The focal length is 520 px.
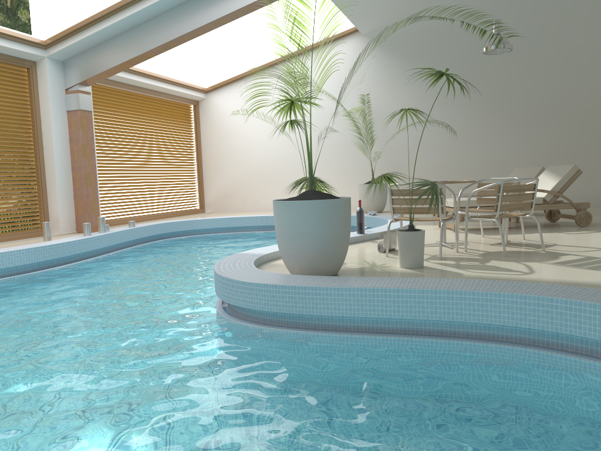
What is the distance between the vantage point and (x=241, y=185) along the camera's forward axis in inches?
542

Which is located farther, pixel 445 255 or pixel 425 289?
pixel 445 255

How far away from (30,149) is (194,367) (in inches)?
301

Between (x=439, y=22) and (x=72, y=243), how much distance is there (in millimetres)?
9068

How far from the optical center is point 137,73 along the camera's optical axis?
11.1m

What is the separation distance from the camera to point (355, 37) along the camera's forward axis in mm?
12364

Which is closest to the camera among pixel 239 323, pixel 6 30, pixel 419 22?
pixel 239 323

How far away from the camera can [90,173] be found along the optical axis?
9415 millimetres

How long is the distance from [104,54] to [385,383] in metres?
8.18

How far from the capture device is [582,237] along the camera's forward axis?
6.07 metres

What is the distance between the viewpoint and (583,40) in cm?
1078

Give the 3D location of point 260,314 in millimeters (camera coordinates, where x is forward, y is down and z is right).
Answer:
(3931, 672, -304)

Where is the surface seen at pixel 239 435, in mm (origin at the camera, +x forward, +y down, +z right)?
(2207, 890, -258)

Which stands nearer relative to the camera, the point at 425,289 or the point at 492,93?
the point at 425,289

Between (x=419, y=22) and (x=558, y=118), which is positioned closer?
(x=558, y=118)

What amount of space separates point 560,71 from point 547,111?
33.2 inches

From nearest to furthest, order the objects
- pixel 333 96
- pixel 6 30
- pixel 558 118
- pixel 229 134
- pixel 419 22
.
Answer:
pixel 6 30
pixel 558 118
pixel 419 22
pixel 333 96
pixel 229 134

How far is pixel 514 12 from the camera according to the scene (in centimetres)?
1116

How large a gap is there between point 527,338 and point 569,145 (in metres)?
9.27

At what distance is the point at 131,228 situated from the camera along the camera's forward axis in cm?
912

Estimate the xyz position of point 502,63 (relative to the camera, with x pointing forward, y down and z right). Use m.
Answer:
(11.34, -3.54, 4.39)

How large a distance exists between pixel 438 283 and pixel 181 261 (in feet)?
14.9

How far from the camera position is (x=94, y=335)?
3.78 m
